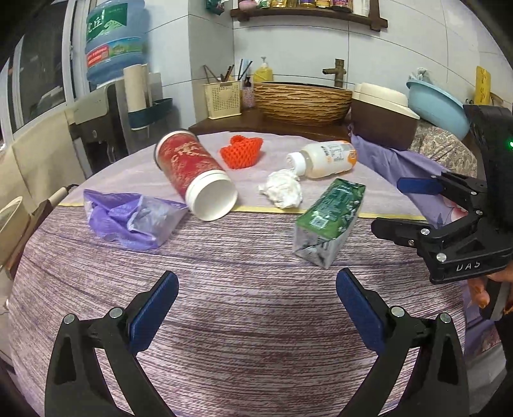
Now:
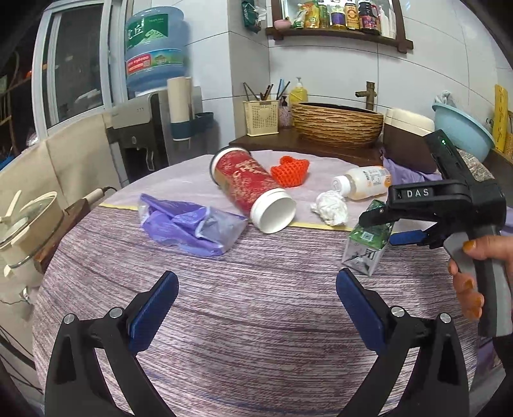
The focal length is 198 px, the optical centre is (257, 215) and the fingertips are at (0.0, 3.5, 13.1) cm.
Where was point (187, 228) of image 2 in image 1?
[122, 222]
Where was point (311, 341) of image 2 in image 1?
[248, 347]
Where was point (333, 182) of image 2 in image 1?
[287, 160]
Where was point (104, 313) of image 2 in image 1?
[58, 314]
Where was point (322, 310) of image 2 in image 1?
[263, 310]
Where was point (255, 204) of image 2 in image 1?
[189, 189]
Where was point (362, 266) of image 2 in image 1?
[316, 257]
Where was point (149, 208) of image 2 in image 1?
[92, 203]
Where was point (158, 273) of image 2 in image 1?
[100, 270]
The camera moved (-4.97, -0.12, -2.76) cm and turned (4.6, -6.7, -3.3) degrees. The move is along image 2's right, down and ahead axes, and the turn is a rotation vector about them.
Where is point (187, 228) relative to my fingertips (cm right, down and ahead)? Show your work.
Same point in image 1: (122, 222)
Lens distortion: too large to triangulate
Depth: about 23.7 cm
Right of the camera: about -8.7 cm
Down from the camera: about 1.7 cm
From the fingertips = (right, down, depth) - fingertips = (-8.7, 1.7, 23.7) - (0.0, 3.5, 13.1) = (-8.7, -1.8, 10.6) cm
Is that point where the fingertips would close? no
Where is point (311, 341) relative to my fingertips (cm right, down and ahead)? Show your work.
Same point in image 1: (248, 347)
Lens distortion: too large to triangulate
Depth: about 15.3 cm
Right of the camera: about 5.1 cm
Down from the camera: about 11.9 cm
From the fingertips = (right, down, depth) - fingertips = (5.1, 11.9, 15.3) - (0.0, 3.5, 13.1) = (5.1, 8.4, 2.2) cm
Is that point where the fingertips would close? no
